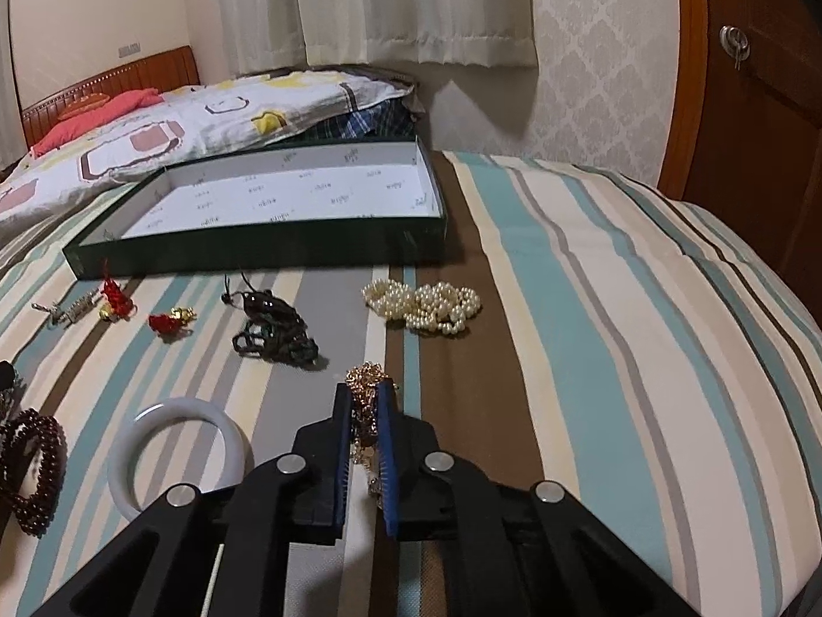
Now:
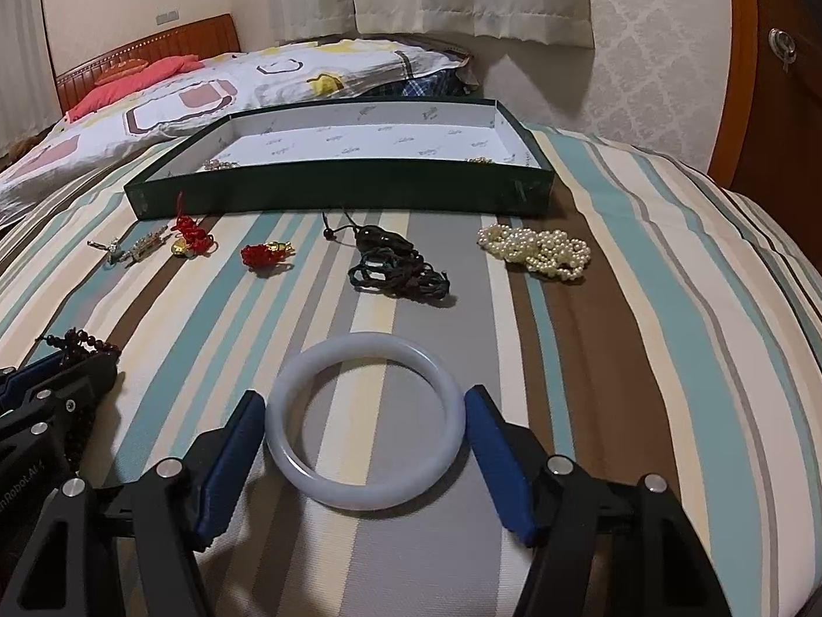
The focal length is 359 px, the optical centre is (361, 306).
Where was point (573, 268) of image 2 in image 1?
[454, 322]
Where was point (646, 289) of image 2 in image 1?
[544, 334]
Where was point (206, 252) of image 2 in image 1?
[127, 316]
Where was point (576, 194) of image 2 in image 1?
[484, 232]
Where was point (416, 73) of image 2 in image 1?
[360, 104]
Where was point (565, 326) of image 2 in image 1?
[435, 385]
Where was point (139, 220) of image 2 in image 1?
[78, 280]
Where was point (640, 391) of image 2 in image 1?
[514, 450]
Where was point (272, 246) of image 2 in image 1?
[176, 313]
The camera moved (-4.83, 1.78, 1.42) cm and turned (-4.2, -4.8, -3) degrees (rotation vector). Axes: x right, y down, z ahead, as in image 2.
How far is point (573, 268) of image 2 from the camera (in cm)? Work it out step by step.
Same point in image 1: (454, 322)
Lens distortion: too large to triangulate
Estimated depth ≈ 16.7 cm
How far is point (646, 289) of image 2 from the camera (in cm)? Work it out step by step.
Same point in image 1: (544, 334)
Lens distortion: too large to triangulate
Estimated depth ≈ 15.8 cm
